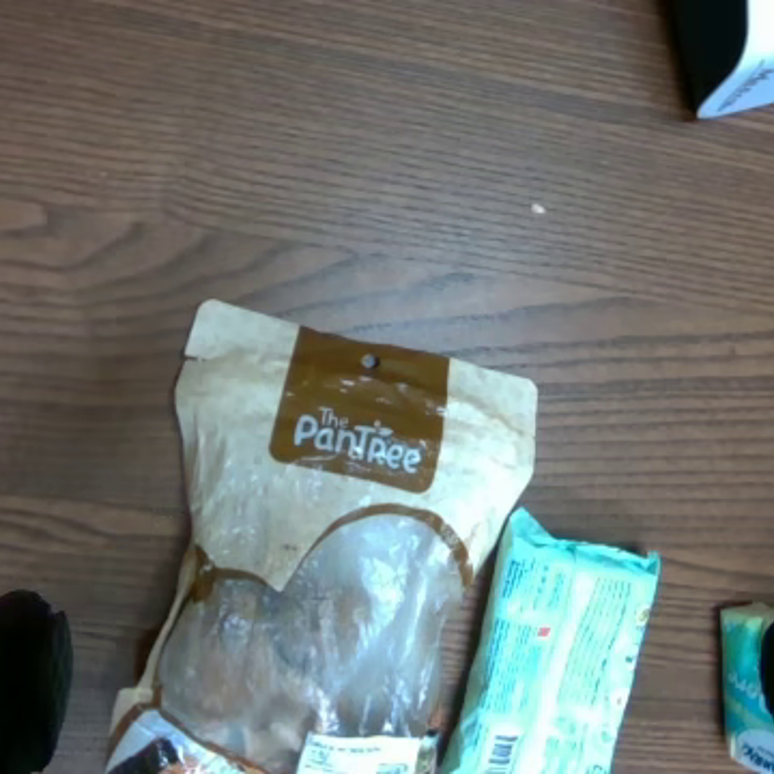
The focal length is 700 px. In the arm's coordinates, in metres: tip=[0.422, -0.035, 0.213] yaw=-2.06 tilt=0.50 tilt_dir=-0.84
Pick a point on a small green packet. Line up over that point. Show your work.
Small green packet: at (751, 734)
Where the gripper would land: (305, 478)
Error right in the picture ≈ 0.210 m
Error up in the picture ≈ -0.124 m
Picture right, in the arm's axes = (cos(yaw), sin(yaw)) = (cos(-2.06), sin(-2.06)) = (-0.470, -0.883)
Picture up, in the arm's axes = (-sin(yaw), cos(yaw)) = (0.883, -0.470)
Move = error right × picture right + error up × picture up = 0.210 × (-0.470, -0.883) + (-0.124) × (0.883, -0.470) = (-0.208, -0.127) m
Target = tip + move = (0.422, -0.035) + (-0.208, -0.127) = (0.214, -0.162) m
Length of the move = √((-0.208)² + (-0.127)²) = 0.244 m
Already lined up (within 0.02 m)? 0.244 ≥ 0.02, so no
